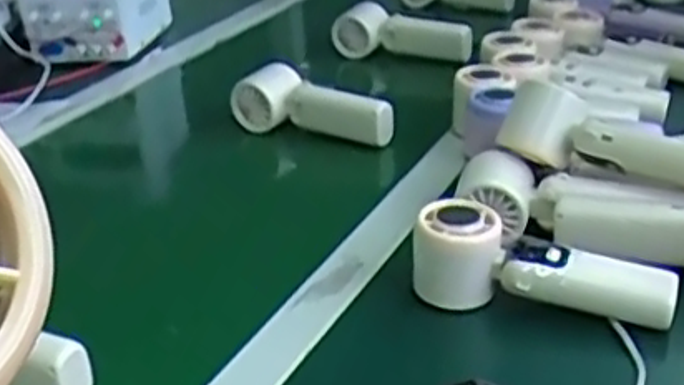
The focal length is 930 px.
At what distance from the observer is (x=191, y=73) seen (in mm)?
1319

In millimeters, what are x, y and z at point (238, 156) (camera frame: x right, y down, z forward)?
(-104, -36, 938)

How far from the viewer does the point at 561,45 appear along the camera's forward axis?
3.261ft

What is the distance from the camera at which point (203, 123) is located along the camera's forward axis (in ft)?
4.300

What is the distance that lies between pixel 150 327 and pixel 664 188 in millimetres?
618

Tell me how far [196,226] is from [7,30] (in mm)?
416

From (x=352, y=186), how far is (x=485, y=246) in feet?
1.177

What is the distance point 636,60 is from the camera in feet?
3.133

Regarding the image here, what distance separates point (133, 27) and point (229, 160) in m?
0.354

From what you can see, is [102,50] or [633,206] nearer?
[633,206]

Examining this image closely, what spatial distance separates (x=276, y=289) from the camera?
3.299 feet

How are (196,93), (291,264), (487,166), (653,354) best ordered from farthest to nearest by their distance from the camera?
(196,93) > (291,264) > (487,166) > (653,354)

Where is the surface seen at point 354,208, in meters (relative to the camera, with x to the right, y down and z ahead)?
(0.013, 0.016, 0.953)

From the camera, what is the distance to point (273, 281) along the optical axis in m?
1.002

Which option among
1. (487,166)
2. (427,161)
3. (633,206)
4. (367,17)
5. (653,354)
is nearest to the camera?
(653,354)

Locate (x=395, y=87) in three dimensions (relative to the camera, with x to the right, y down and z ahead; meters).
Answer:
(0.067, -0.130, 1.143)

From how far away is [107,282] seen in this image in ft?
3.411

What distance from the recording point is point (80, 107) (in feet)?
3.382

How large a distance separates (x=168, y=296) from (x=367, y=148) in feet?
0.968

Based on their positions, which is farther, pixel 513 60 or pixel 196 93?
pixel 196 93

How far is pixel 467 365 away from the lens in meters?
0.594

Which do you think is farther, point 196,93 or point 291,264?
point 196,93

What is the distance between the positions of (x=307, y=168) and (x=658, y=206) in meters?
0.405
